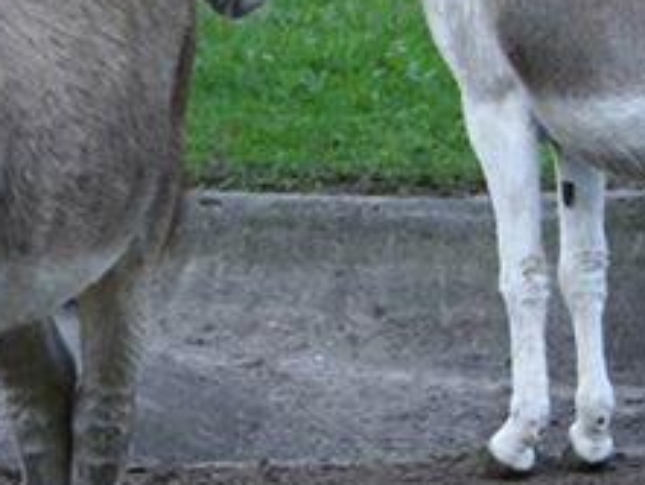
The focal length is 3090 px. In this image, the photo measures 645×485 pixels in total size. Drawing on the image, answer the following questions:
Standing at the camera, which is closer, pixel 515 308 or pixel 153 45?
pixel 153 45

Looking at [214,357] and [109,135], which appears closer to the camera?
[109,135]

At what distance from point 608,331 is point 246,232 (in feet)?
3.88

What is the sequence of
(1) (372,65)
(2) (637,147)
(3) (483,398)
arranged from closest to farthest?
1. (2) (637,147)
2. (3) (483,398)
3. (1) (372,65)

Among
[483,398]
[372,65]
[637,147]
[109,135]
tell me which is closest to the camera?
[109,135]

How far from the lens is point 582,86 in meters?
7.64

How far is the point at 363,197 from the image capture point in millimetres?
9885

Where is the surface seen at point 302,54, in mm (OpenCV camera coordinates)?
(-78, -718, 11784)

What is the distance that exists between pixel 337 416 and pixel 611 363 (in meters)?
0.99

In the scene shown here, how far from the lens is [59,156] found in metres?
6.15

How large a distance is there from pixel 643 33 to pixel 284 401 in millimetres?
1951

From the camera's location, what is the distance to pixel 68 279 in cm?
624

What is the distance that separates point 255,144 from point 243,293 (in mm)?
1047

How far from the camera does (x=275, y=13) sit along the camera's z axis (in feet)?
41.1

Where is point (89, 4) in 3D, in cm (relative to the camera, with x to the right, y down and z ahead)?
(-49, -50, 646)

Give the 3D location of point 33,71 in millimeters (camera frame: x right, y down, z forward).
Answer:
(-572, -338, 6111)

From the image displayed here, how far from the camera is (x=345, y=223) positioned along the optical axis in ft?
31.8

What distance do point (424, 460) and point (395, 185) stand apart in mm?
1771

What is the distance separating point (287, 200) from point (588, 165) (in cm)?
192

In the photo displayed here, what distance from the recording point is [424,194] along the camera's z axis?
1001 centimetres

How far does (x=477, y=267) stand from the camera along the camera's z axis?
31.6 feet

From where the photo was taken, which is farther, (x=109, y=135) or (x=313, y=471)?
(x=313, y=471)

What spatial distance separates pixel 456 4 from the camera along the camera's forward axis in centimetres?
818
